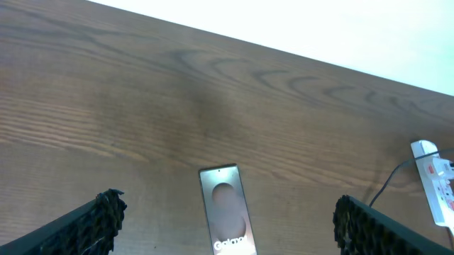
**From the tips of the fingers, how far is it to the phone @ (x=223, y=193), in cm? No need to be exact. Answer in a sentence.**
The phone @ (x=223, y=193) is located 34cm from the end effector's fingertips.

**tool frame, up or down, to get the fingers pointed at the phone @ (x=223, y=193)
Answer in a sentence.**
In the tool frame, the vertical direction toward the phone @ (x=223, y=193) is down.

